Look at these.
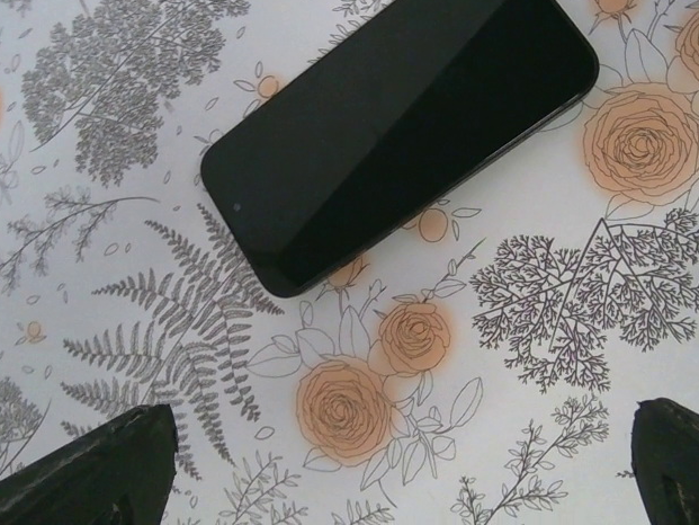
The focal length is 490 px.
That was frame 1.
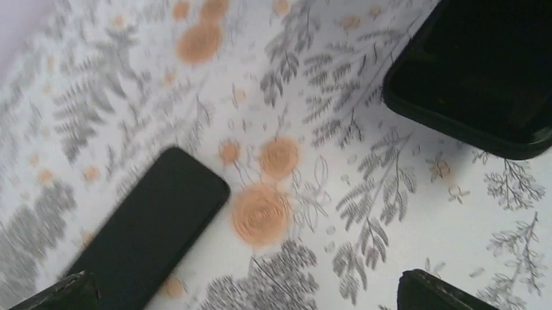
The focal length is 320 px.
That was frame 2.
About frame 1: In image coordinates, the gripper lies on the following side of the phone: left.
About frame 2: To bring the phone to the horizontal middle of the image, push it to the right.
